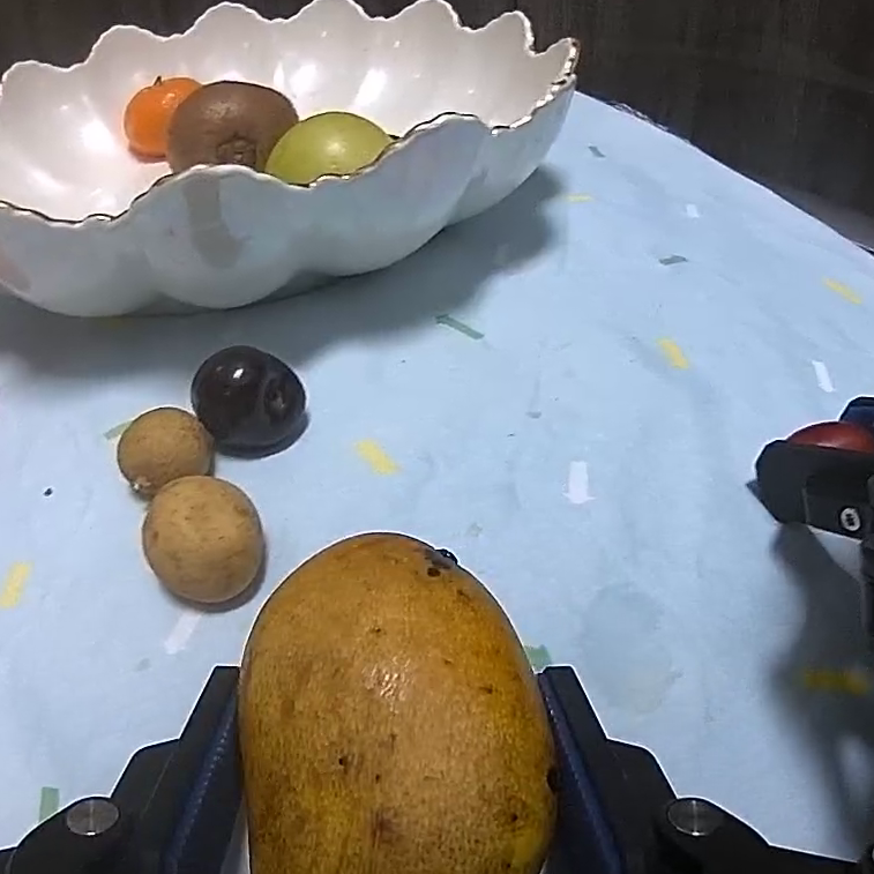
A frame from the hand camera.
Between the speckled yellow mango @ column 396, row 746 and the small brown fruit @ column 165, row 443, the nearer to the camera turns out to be the speckled yellow mango.
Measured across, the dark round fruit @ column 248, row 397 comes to 0.028 metres.
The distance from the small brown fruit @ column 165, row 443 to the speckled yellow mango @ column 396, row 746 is 0.099 metres.
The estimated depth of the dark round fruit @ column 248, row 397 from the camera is 0.166 metres.
